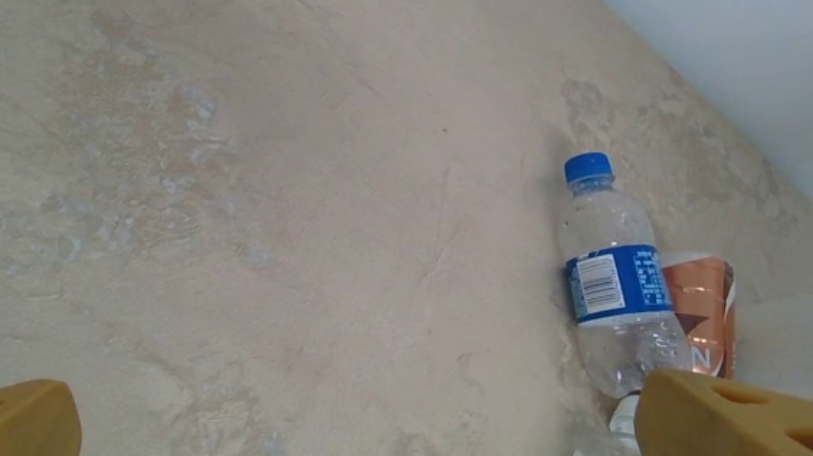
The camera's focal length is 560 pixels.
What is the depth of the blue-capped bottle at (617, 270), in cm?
33.5
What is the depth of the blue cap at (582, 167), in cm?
36.2
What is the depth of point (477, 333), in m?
0.329
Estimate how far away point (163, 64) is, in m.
0.275
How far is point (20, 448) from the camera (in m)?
0.081
